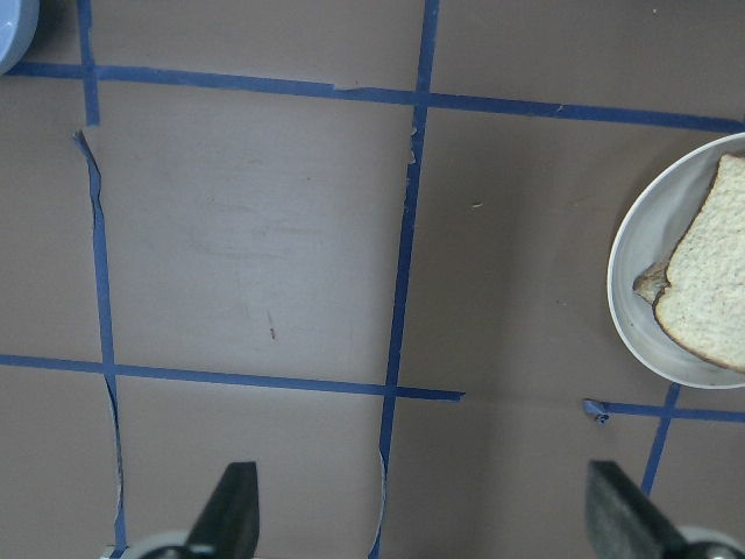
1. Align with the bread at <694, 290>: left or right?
right
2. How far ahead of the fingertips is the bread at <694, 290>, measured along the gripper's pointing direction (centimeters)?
24.2 cm
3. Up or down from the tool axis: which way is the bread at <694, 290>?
up
